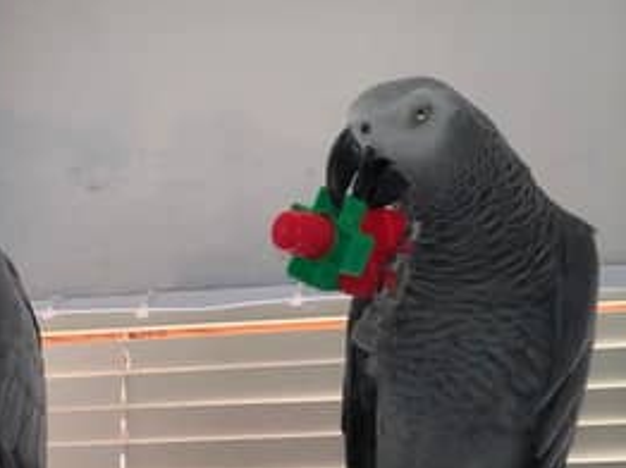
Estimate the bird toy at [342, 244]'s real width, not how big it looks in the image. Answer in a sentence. The bird toy at [342, 244] measures 0.050 m across.
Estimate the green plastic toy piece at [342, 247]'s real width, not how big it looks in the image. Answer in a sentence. The green plastic toy piece at [342, 247] measures 0.052 m across.
